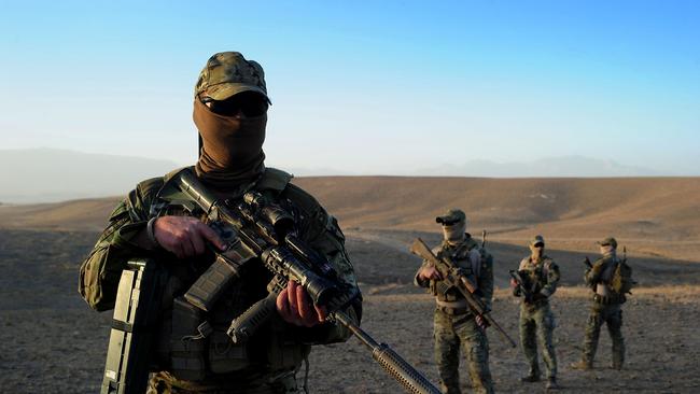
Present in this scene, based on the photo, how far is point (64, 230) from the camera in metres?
24.3

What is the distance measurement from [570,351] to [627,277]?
1.89 meters

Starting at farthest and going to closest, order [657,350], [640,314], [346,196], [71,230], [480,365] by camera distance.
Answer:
[346,196]
[71,230]
[640,314]
[657,350]
[480,365]

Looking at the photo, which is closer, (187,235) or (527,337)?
(187,235)

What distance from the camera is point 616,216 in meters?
49.5

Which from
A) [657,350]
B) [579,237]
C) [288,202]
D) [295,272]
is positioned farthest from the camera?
[579,237]

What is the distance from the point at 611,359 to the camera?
980cm

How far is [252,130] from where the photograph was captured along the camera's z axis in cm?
259

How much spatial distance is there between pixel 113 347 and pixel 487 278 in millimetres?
5157

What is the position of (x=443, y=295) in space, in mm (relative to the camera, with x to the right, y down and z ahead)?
(1014, 1073, 6832)

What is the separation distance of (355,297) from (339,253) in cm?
32

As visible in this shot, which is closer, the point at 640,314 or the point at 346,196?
the point at 640,314

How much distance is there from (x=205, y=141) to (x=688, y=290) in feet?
56.3

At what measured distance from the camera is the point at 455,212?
7141 millimetres

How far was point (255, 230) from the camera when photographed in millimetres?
2459

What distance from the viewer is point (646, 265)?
23.3m

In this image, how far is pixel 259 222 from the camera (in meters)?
2.43

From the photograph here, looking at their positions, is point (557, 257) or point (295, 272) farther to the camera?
point (557, 257)

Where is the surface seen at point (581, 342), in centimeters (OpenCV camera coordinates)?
(404, 255, 1098)

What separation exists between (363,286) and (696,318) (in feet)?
27.1

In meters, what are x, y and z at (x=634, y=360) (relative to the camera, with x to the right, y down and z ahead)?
(4.43, 2.54, 9.75)

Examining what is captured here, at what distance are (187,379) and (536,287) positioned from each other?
6.96m

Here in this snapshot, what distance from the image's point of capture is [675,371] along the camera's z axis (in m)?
9.03
